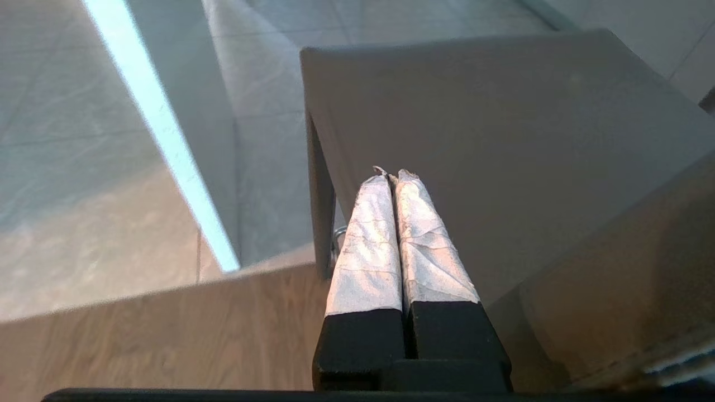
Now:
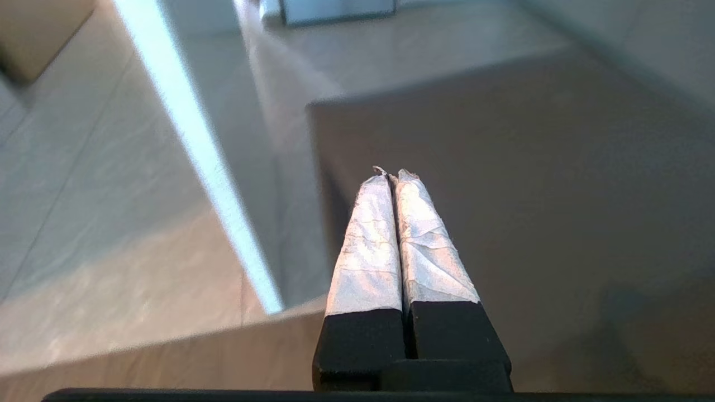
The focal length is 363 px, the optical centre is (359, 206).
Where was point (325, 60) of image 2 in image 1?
[289, 23]
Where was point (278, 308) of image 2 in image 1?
[234, 266]
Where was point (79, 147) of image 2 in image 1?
[14, 102]
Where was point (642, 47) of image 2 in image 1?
[597, 23]
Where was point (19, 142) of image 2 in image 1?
out of view
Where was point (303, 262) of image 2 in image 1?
[261, 222]
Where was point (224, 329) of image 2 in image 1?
[178, 287]
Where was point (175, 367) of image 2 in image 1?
[126, 325]
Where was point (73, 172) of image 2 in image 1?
[8, 129]
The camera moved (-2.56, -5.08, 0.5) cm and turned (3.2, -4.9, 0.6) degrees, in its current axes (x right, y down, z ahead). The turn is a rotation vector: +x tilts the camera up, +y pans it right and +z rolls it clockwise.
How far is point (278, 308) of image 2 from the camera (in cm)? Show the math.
In image 1: (234, 266)
Lens distortion: small
With the camera's turn undone = (234, 266) rotated by (-3.2, 4.9, -0.6) degrees = (267, 286)
Disparity in y = 286 - 308 = -22 px
Pixels from centre = 286 - 206 = 80 px
Depth = (focal length * move down - pixels from centre * move ahead) / disparity = (363 * (-5.08) - 80 * 0.5) / (-22) = (-1844.04 - 40) / (-22) = -1884.04 / (-22) = 85.6 cm
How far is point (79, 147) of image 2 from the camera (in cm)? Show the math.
In image 1: (14, 102)
Lens distortion: small
With the camera's turn undone = (14, 102) rotated by (-3.2, 4.9, -0.6) degrees = (72, 133)
Disparity in y = 133 - 147 = -14 px
Pixels from centre = 133 - 206 = -73 px
Depth = (focal length * move down - pixels from centre * move ahead) / disparity = (363 * (-5.08) - (-73) * 0.5) / (-14) = (-1844.04 - (-36.5)) / (-14) = -1807.54 / (-14) = 129.1 cm
